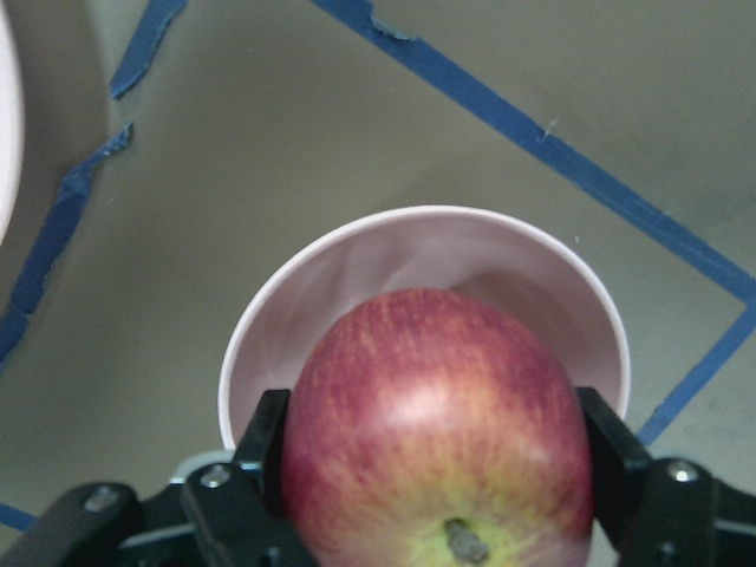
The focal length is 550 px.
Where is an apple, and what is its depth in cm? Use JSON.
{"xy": [437, 451], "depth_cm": 10.6}
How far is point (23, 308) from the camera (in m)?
0.20
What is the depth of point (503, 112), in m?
0.19
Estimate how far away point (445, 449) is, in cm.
10.6
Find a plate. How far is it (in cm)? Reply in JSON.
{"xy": [12, 97], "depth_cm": 14.8}
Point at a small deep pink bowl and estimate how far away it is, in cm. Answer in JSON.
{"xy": [484, 254], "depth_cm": 19.9}
